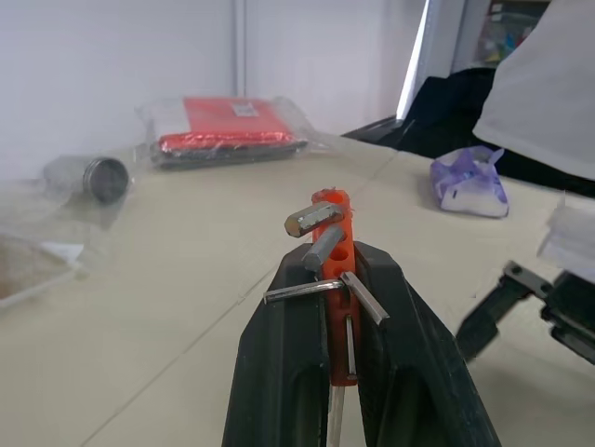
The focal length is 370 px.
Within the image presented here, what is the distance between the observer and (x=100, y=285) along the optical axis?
0.331 metres

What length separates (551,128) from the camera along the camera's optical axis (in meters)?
0.638

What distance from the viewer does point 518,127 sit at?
26.27 inches

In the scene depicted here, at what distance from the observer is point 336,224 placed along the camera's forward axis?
0.275 ft

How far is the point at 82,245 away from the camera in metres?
0.370

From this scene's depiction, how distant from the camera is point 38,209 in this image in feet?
1.319

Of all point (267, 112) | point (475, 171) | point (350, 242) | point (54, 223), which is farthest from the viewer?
point (267, 112)

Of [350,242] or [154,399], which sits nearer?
[350,242]

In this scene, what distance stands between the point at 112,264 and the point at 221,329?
0.460 ft

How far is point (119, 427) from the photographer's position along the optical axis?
8.83 inches

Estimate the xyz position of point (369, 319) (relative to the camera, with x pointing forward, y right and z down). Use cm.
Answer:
(6.7, 1.3, 1.7)

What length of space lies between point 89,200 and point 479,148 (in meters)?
0.564

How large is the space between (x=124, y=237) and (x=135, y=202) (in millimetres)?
82

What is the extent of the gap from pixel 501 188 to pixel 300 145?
12.45 inches

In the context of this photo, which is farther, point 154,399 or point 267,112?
point 267,112

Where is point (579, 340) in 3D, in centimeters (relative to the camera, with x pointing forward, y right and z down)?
(19.1, 15.1, 6.0)

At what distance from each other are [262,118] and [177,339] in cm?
44.0

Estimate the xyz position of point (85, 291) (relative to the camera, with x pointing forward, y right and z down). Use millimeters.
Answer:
(324, -187, 58)

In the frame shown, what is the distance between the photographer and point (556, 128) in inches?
24.93

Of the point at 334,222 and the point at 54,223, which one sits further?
the point at 54,223

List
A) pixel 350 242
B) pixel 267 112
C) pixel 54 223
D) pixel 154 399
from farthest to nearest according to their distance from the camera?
pixel 267 112 > pixel 54 223 > pixel 154 399 > pixel 350 242

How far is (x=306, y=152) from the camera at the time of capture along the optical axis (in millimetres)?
644
